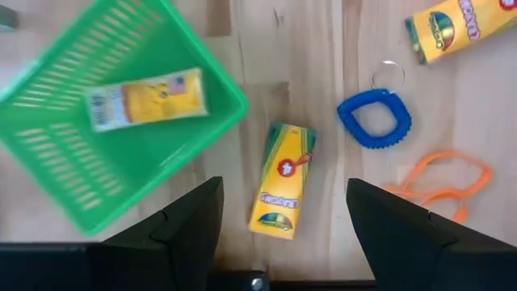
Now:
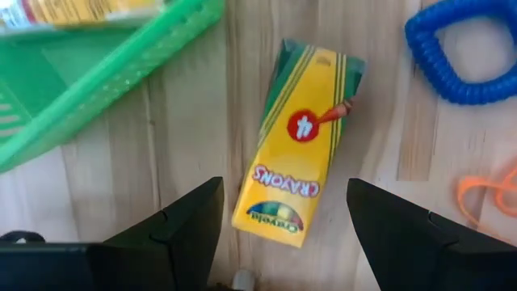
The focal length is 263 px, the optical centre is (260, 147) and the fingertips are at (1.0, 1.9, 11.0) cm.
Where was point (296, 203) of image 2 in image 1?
[287, 212]
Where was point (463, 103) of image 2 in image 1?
[373, 148]
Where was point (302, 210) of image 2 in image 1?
[291, 216]
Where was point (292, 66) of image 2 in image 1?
[277, 135]
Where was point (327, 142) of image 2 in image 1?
[301, 176]
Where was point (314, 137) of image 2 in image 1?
[293, 173]
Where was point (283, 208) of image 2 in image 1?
[280, 216]
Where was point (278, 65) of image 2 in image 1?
[269, 135]
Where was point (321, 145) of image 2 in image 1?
[297, 178]
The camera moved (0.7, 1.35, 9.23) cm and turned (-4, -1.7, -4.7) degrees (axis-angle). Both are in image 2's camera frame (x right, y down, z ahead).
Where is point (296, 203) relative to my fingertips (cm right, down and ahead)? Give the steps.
Same point in image 1: (287, 212)
Lens distortion: small
Without the rotation = (287, 212) rotated by (4, 1.7, 4.7) degrees = (290, 195)
Disparity in y = 195 - 203 = -8 px, too small to triangulate
Depth ~ 12.7 cm
Right of the camera = (x - centre x) * depth / focal length = (296 - 260) * 12.7 / 263 = 1.7 cm
Down from the camera = (y - centre y) * depth / focal length = (203 - 147) * 12.7 / 263 = 2.7 cm
From the fingertips = (right, down, depth) - fingertips = (1.7, 2.7, 12.7) - (1.0, 1.9, 11.0) = (0.7, 0.8, 1.7) cm
Between the fingers? maybe
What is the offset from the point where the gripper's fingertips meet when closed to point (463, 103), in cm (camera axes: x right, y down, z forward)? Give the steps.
Same point in image 1: (373, 148)
Lens distortion: small
Without the rotation = (373, 148) rotated by (4, 1.7, 4.7) degrees = (383, 139)
Disparity in x = 383 - 463 = -80 px
Pixels from centre = 383 - 260 = 123 px
Depth = (focal length * move right - pixels from centre * move ahead) / disparity = (263 * 0.7 - 123 * 9.23) / (-80) = (184.1 - 1135.29) / (-80) = -951.19 / (-80) = 11.9 cm
Right of the camera = (x - centre x) * depth / focal length = (463 - 260) * 11.9 / 263 = 9.2 cm
Down from the camera = (y - centre y) * depth / focal length = (103 - 147) * 11.9 / 263 = -2.0 cm
From the fingertips = (right, down, depth) - fingertips = (9.2, -2.0, 11.9) - (1.0, 1.9, 11.0) = (8.2, -3.9, 0.9) cm
Between the fingers? no
